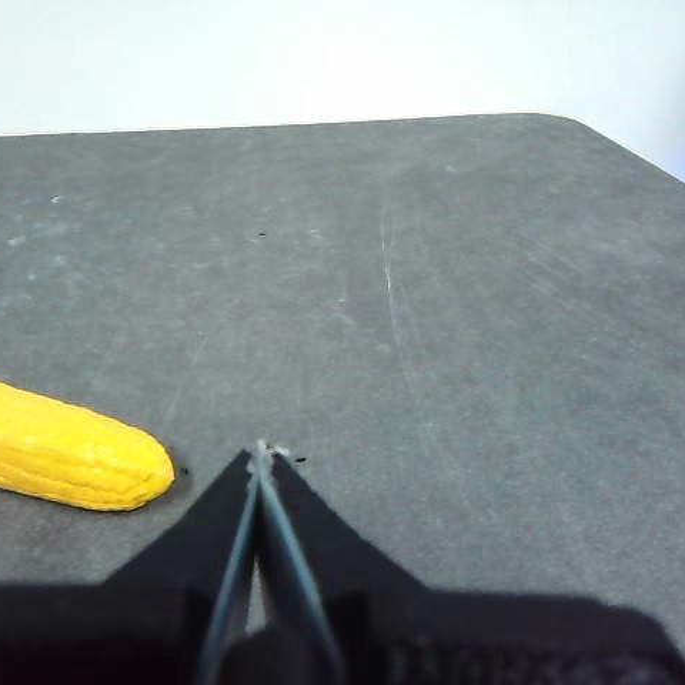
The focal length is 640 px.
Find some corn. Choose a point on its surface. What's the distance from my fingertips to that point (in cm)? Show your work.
Where the fingertips would meet: pixel (264, 464), depth ≈ 13.4 cm
Corn: pixel (27, 443), depth ≈ 26.2 cm
Forward = object depth - fingertip depth = 26.2 - 13.4 = 12.8 cm
Right of the fingertips ≈ -9.6 cm
Down from the fingertips ≈ 1.6 cm
Straight-line distance = sqrt(forward^2 + right^2 + down^2) = sqrt(12.8^2 + (-9.6)^2 + 1.6^2) = 16.1 cm
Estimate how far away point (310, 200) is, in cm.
54.7
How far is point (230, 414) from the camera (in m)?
0.322
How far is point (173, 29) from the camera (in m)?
0.650
